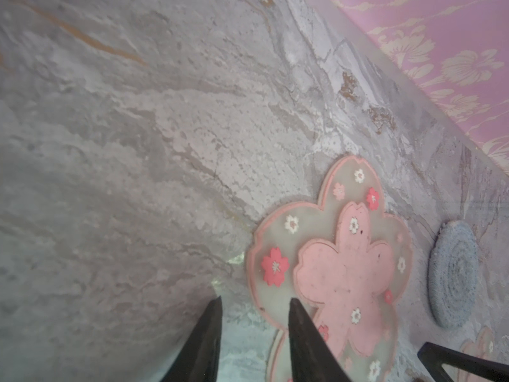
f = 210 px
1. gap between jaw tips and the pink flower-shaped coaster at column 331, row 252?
2.6 inches from the fingertips.
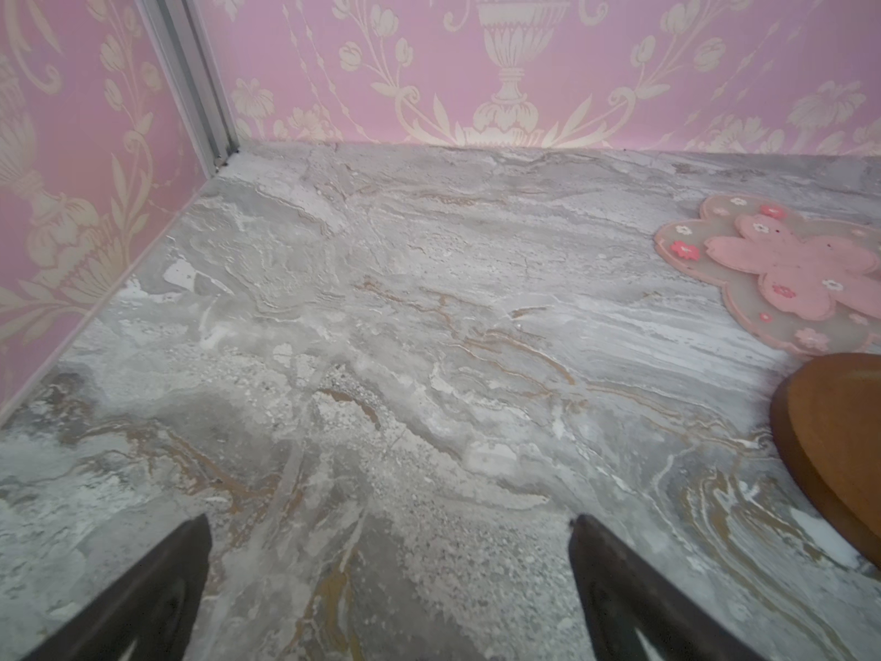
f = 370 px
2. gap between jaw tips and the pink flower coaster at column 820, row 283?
12.1 inches from the fingertips.
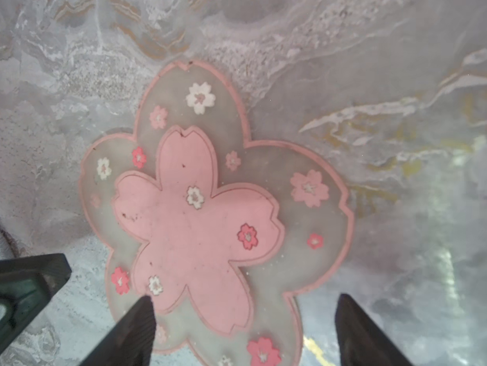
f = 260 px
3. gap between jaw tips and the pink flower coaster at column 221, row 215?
1.7 inches from the fingertips.
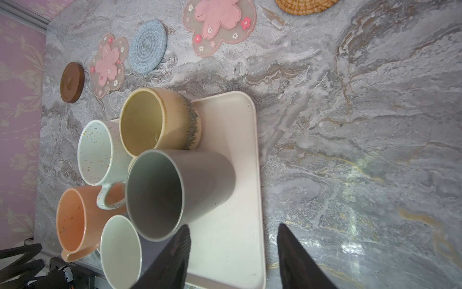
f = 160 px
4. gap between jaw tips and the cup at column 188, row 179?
2.7 inches from the fingertips.
